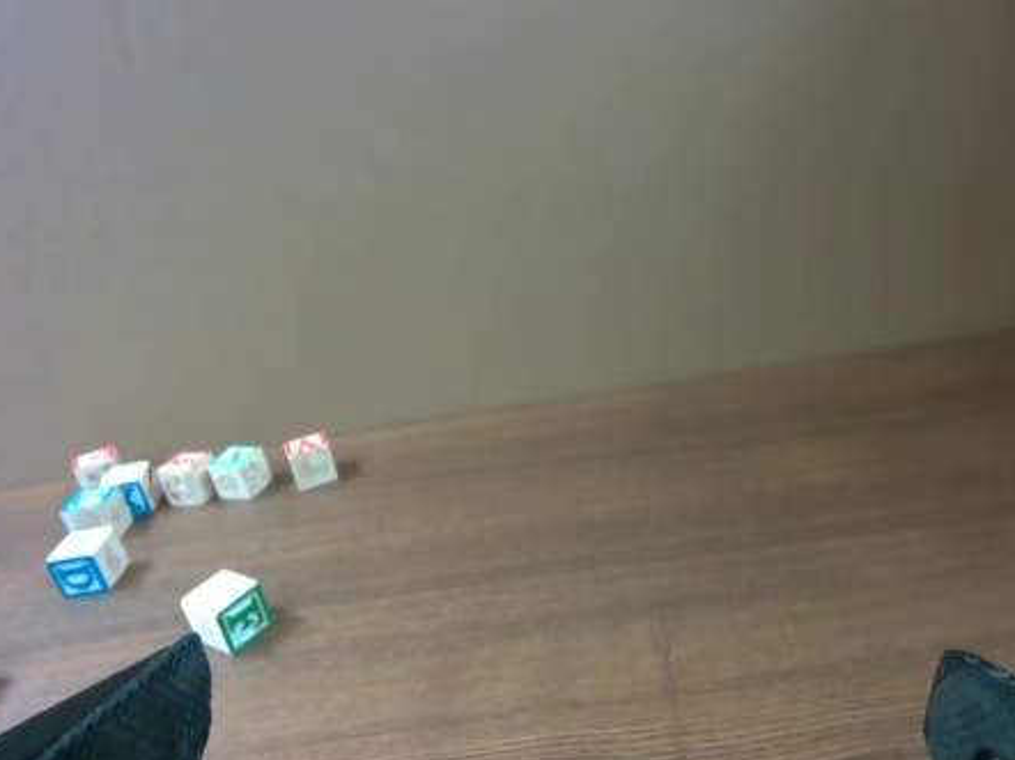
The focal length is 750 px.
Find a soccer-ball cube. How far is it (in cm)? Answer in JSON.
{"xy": [242, 467], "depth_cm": 54.8}
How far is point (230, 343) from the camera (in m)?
0.60
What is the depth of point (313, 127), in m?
0.54
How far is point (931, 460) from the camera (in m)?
0.48
